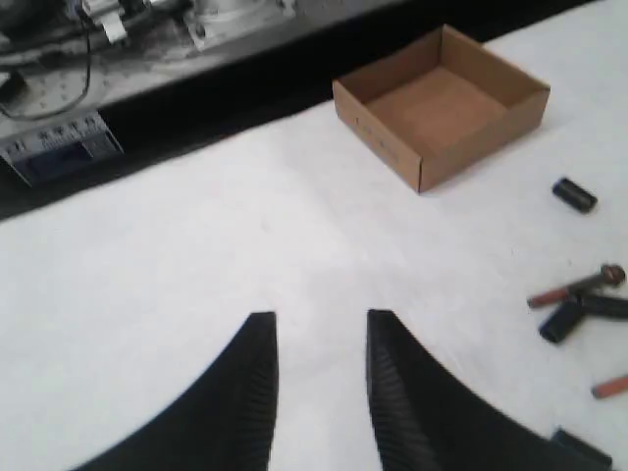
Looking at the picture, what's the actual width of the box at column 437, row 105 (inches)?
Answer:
It's about 6.3 in across.
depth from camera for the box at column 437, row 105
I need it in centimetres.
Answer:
It's about 53.4 cm away.
